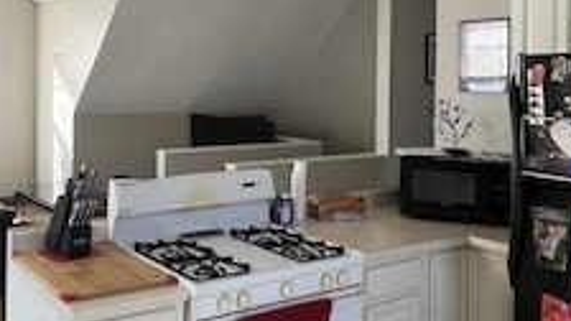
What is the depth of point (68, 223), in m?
2.35
